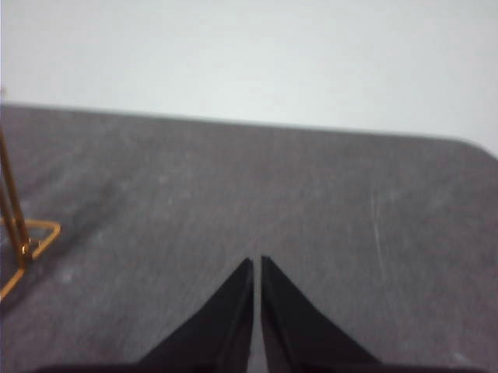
the cupholder near (23, 234) offset from the jaw tips along pointing direction: 22.2 centimetres
lateral correction for the cupholder near (23, 234): left
